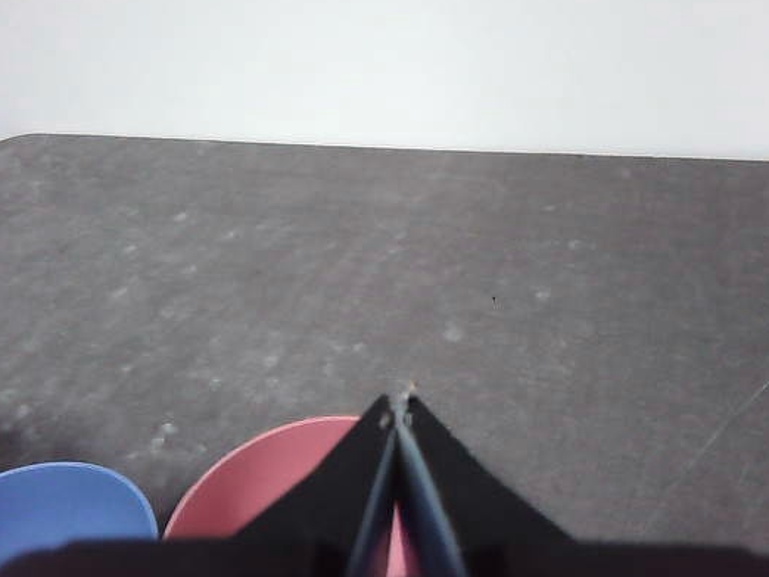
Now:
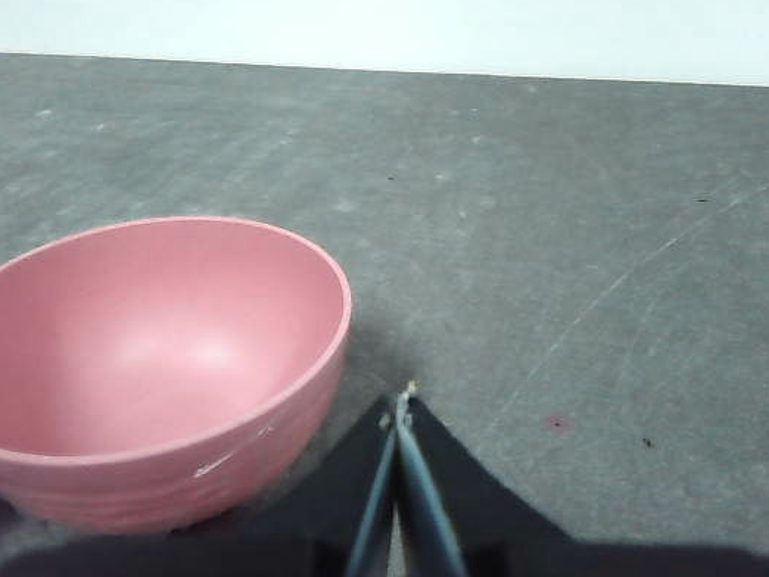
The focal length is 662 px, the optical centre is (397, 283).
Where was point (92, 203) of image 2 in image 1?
[235, 331]
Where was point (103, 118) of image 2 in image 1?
[232, 224]
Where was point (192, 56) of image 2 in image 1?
[300, 139]
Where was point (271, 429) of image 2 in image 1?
out of view
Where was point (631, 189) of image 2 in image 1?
[727, 313]
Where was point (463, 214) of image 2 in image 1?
[564, 345]
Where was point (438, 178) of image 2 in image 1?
[538, 298]
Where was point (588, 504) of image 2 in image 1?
out of view
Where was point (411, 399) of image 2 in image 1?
on the gripper
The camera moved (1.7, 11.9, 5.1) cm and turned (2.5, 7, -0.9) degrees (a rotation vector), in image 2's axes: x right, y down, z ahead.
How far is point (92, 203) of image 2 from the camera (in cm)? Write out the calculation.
Match in image 1: (235, 331)
Lens distortion: small
Without the rotation = (235, 331) rotated by (-2.5, -7, 0.9) degrees = (144, 359)
Shift in y = 359 - 203 = 156 px
Pixels from centre = 359 - 283 = 76 px
Depth = (focal length * move down - pixels from centre * move ahead) / shift = (662 * 11.9 - 76 * 5.1) / 156 = (7877.8 - 387.6) / 156 = 7490.2 / 156 = 48.0 cm
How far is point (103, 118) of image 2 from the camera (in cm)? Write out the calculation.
Match in image 1: (232, 224)
Lens distortion: small
Without the rotation = (232, 224) rotated by (-2.5, -7, 0.9) degrees = (144, 248)
Shift in y = 248 - 118 = 130 px
Pixels from centre = 248 - 283 = -35 px
Depth = (focal length * move down - pixels from centre * move ahead) / shift = (662 * 11.9 - (-35) * 5.1) / 130 = (7877.8 - (-178.5)) / 130 = 8056.3 / 130 = 62.0 cm
